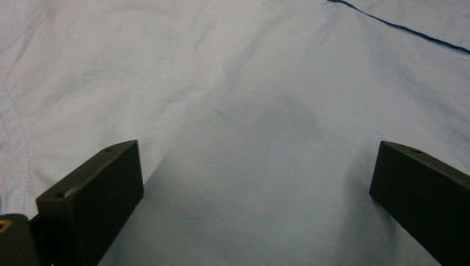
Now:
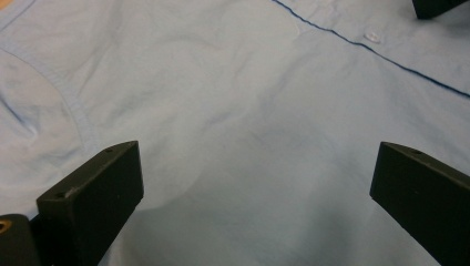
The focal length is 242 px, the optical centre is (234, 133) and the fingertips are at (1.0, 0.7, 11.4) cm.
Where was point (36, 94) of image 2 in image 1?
out of view
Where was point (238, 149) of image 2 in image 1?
[201, 129]
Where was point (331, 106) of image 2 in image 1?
[309, 73]
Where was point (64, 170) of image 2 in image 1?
out of view
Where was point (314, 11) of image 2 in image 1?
out of view
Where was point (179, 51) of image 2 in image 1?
[128, 22]
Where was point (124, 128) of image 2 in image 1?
[62, 115]
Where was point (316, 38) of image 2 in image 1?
out of view
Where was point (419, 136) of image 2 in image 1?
[411, 100]
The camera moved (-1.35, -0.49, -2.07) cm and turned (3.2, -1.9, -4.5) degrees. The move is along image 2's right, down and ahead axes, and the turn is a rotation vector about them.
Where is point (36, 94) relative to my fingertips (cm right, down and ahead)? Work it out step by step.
Same point in image 1: out of view, so can't triangulate
Depth by eye ~ 14.4 cm
Right of the camera = (x - centre x) * depth / focal length = (36 - 234) * 14.4 / 242 = -11.8 cm
Down from the camera = (y - centre y) * depth / focal length = (94 - 133) * 14.4 / 242 = -2.3 cm
From the fingertips = (right, down, depth) - fingertips = (-11.8, -2.3, 14.4) - (1.0, 0.7, 11.4) = (-12.8, -3.0, 3.0) cm
If I closed now, would that point be between the fingertips? no
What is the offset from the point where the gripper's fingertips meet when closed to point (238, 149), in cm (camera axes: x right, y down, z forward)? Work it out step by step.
Same point in image 1: (201, 129)
Lens distortion: small
With the camera's turn undone = (201, 129) rotated by (-3.2, 1.9, 4.5) degrees = (209, 140)
Shift in x = 209 - 238 = -29 px
Pixels from centre = 209 - 234 = -25 px
Depth = (focal length * move right - pixels from centre * move ahead) / shift = (242 * (-1.35) - (-25) * (-2.07)) / (-29) = (-326.7 - 51.75) / (-29) = -378.45 / (-29) = 13.0 cm
Right of the camera = (x - centre x) * depth / focal length = (238 - 234) * 13.0 / 242 = 0.2 cm
Down from the camera = (y - centre y) * depth / focal length = (149 - 133) * 13.0 / 242 = 0.9 cm
From the fingertips = (right, down, depth) - fingertips = (0.2, 0.9, 13.0) - (1.0, 0.7, 11.4) = (-0.8, 0.2, 1.6) cm
If I closed now, would that point be between the fingertips? no
